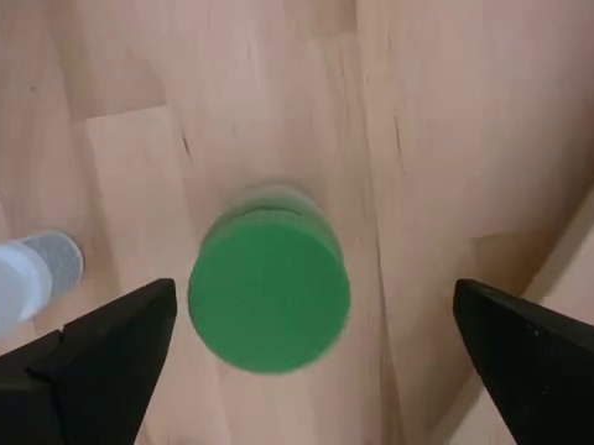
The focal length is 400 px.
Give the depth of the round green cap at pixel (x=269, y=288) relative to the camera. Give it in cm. ~10.2 centimeters
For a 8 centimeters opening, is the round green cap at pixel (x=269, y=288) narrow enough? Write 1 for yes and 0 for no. 1
